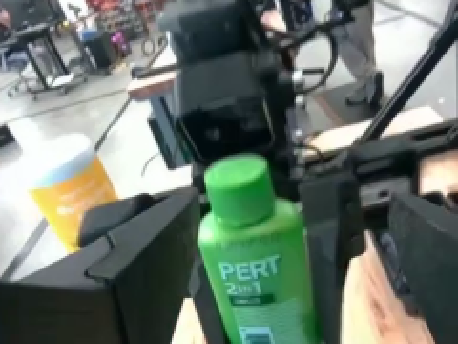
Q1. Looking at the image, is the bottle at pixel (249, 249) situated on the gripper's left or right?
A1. left

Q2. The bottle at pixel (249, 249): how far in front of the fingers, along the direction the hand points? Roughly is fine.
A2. 1 cm

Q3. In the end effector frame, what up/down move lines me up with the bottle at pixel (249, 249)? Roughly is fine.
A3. 2 cm down

